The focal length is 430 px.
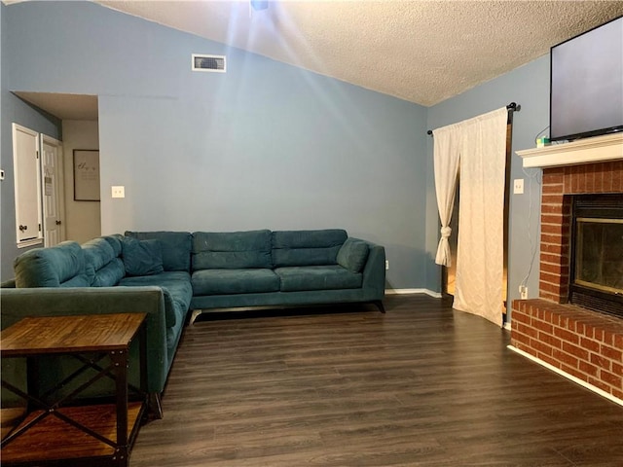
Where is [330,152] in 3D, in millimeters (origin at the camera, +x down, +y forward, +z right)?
(-965, 5098, 225)

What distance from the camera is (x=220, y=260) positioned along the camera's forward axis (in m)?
4.55

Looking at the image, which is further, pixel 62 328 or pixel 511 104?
pixel 511 104

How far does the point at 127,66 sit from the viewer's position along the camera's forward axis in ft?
15.1

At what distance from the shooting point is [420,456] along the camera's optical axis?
6.20 ft

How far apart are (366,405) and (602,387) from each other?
1.41m

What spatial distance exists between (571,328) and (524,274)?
3.26 feet

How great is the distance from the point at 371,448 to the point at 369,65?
3.68 metres

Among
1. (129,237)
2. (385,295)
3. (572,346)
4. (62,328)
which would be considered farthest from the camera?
(385,295)

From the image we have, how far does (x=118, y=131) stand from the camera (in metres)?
4.66

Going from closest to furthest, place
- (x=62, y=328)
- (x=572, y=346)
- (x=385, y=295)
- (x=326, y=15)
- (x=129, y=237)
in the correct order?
(x=62, y=328) < (x=572, y=346) < (x=326, y=15) < (x=129, y=237) < (x=385, y=295)

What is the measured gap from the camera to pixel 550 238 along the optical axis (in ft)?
10.6

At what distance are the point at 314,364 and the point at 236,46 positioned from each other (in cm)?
360

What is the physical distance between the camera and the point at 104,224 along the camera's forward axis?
4.70m

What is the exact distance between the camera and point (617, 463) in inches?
72.4

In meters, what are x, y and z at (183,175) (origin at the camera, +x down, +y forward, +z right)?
(-0.65, 4.80, -1.43)

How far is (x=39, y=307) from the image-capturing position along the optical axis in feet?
6.86

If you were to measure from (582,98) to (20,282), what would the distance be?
3520 mm

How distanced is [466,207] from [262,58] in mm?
2797

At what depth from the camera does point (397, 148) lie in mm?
5234

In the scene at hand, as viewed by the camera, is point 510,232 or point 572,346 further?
point 510,232

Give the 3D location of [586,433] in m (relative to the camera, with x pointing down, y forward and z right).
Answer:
(0.97, 2.08, 1.33)

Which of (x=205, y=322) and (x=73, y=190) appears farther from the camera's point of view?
(x=73, y=190)
